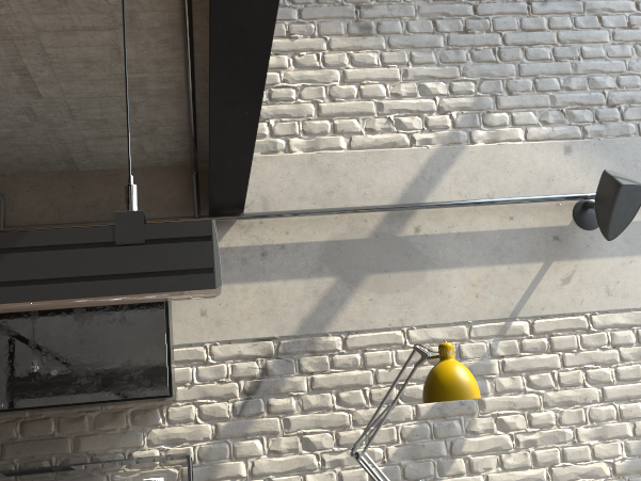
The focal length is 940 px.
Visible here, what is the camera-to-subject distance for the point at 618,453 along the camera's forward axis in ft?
13.1

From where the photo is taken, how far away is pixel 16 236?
5.17 ft

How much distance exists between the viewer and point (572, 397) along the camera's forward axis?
13.2 feet

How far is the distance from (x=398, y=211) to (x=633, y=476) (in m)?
1.49

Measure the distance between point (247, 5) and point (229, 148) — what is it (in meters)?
1.08

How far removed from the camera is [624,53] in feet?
14.3

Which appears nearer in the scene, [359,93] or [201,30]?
[201,30]

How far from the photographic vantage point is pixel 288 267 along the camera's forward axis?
398 cm

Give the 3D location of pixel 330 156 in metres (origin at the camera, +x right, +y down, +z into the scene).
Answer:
(0.04, -0.37, 4.09)

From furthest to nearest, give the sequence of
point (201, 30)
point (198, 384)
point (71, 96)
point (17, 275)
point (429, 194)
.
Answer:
point (429, 194), point (198, 384), point (71, 96), point (201, 30), point (17, 275)

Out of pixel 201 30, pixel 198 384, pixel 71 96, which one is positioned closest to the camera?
pixel 201 30

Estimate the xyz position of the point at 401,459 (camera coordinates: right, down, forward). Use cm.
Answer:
(33, 89, 389)

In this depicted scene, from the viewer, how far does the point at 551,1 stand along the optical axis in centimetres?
436

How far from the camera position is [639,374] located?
4.06m

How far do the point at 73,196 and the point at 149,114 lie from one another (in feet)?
2.58

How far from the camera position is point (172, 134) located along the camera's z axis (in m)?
3.57

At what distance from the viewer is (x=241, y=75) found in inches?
93.8

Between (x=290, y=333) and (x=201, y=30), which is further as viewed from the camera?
(x=290, y=333)

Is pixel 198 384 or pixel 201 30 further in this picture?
pixel 198 384

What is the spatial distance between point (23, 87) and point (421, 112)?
1.84 m

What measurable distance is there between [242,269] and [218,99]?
4.88ft

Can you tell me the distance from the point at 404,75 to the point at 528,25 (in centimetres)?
65

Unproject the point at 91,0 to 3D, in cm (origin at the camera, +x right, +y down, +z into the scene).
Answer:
(-58, -61, 239)
